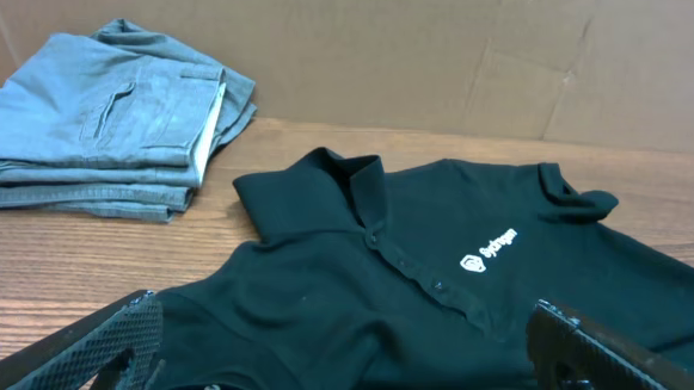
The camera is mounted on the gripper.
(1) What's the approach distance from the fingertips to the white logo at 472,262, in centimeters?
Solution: 22.1 centimeters more.
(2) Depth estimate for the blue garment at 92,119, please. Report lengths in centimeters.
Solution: Maybe 40.4 centimeters.
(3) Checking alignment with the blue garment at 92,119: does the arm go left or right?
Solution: Left, I think.
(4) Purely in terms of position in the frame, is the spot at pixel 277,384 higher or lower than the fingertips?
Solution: The spot at pixel 277,384 is lower in the frame.
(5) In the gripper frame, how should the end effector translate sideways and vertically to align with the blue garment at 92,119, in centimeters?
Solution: The alignment correction needed for the blue garment at 92,119 in the gripper frame is 26.8 centimeters to the left and 5.2 centimeters down.
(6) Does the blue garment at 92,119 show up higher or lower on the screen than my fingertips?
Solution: The blue garment at 92,119 is higher in the 2D image.
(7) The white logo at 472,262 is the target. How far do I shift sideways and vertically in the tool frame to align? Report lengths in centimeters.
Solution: The sideways and vertical offset from the gripper's axis to the white logo at 472,262 is 11.7 centimeters to the right and 16.1 centimeters down.
